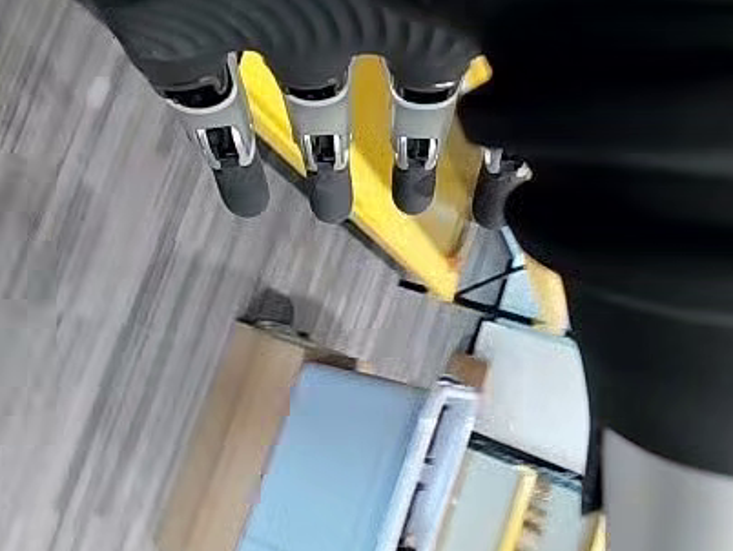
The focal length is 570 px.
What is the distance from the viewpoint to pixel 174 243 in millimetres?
799

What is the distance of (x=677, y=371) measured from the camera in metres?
0.060

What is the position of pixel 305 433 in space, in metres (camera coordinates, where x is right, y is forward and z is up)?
(-0.100, 0.905, -0.257)

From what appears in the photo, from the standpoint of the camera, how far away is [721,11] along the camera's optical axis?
0.156 ft

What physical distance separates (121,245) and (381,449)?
46.9 centimetres

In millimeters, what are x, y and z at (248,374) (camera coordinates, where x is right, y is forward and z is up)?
(-199, 946, -168)

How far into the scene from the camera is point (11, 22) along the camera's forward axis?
0.533m

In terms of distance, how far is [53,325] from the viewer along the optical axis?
0.667 meters

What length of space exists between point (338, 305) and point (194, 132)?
1139mm

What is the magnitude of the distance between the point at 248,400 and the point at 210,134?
2.765 feet

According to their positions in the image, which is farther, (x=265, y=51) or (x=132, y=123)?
(x=132, y=123)

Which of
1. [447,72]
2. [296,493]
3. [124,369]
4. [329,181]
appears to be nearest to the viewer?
[447,72]

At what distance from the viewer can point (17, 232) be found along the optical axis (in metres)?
0.599

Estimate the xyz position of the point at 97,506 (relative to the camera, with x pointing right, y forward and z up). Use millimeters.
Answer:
(-391, 798, -335)

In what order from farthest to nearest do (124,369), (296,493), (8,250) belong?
(296,493)
(124,369)
(8,250)

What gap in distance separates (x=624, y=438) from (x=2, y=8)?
2.057 ft

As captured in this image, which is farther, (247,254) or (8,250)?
(247,254)

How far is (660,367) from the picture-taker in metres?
0.061

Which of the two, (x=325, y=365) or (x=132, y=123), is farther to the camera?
(x=325, y=365)

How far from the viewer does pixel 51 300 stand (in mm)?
658

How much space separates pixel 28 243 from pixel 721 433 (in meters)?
0.683

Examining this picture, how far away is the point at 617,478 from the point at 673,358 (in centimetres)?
2.1

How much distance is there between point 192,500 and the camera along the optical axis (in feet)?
3.032
